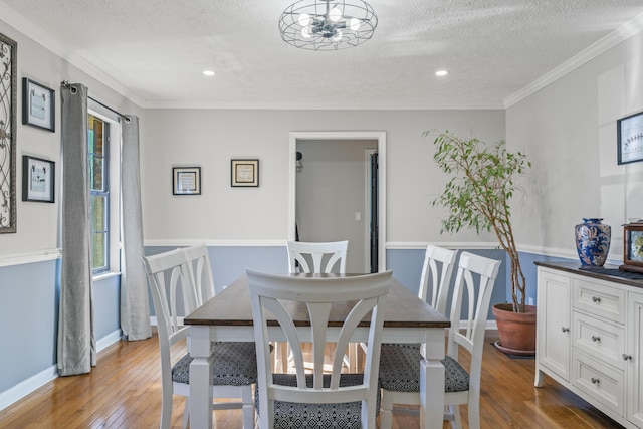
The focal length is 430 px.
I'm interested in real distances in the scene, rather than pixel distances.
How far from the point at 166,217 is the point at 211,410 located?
10.6ft

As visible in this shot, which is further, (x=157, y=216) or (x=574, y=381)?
(x=157, y=216)

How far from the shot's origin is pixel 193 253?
2451 mm

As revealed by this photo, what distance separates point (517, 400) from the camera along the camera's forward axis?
2748 mm

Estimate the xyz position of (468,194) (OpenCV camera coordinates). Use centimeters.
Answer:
(132, -18, 382)

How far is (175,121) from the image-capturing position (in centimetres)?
461

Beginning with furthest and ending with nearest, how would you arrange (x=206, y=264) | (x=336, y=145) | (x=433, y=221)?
(x=336, y=145) → (x=433, y=221) → (x=206, y=264)

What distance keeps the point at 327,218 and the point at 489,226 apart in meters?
2.50

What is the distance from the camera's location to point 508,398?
277 centimetres

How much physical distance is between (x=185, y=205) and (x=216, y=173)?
1.59 ft

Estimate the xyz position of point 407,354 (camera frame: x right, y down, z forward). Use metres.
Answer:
(0.41, 0.67, 2.04)

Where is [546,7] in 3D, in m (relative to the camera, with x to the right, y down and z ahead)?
(1.32, -1.22, 2.51)

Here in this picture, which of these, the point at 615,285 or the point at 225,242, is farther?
the point at 225,242

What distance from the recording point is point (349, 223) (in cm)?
592

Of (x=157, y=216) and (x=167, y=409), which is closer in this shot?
(x=167, y=409)

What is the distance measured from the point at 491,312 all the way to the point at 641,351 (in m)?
2.59

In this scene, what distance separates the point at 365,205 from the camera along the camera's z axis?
233 inches

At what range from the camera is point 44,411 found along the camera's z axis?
8.31 ft

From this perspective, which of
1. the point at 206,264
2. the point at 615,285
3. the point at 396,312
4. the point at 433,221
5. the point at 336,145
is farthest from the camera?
the point at 336,145

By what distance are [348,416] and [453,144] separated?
11.9ft

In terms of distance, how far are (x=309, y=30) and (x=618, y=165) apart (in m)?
2.24

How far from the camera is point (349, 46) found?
3.08 meters

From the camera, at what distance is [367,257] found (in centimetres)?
584
